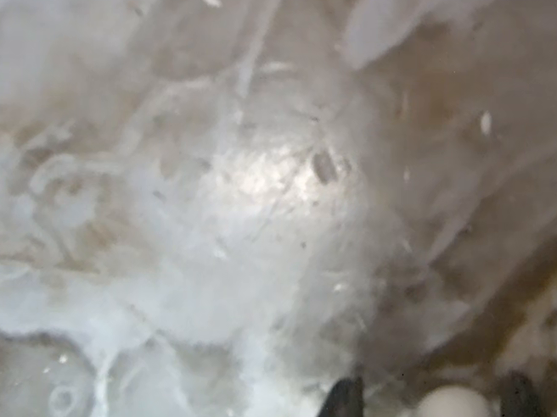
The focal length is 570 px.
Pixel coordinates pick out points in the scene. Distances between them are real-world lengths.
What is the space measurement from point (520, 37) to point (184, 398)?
8.8 cm

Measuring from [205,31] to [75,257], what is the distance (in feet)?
0.158

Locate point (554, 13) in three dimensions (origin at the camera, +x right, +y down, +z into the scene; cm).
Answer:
(3.4, -2.2, 6.2)

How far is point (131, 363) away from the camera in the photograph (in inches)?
4.79

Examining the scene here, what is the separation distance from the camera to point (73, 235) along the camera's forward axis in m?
0.110

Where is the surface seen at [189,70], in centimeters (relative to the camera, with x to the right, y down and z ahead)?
(-1.2, -1.9, 8.5)

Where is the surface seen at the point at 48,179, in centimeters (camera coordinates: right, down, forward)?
(-3.5, -0.6, 10.5)

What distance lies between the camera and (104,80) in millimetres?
91

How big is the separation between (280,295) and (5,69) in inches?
2.07

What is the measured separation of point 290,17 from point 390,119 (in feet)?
0.062

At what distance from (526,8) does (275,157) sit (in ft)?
0.137

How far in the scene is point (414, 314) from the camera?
94 mm

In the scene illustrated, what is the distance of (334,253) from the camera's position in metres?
0.093

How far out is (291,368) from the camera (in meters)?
0.109

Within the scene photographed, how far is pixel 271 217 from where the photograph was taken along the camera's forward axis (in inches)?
3.70

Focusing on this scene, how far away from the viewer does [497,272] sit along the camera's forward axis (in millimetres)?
85

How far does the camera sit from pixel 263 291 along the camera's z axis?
102 millimetres

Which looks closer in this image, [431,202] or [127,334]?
[431,202]
